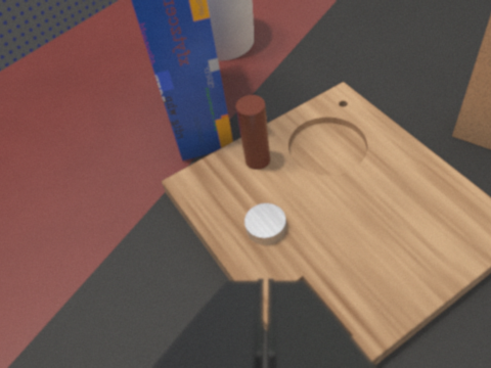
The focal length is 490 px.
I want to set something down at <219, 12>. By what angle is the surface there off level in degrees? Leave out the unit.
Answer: 88
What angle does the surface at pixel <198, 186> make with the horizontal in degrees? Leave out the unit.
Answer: 0
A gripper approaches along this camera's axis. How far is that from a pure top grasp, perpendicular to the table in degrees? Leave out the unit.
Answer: 39
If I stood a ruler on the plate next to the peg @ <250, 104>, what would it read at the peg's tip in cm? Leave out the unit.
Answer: 5
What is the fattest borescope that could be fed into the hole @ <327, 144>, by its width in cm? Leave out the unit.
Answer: 5
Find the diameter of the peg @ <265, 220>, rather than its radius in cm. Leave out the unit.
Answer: 2
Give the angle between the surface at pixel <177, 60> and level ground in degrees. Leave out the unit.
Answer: 90
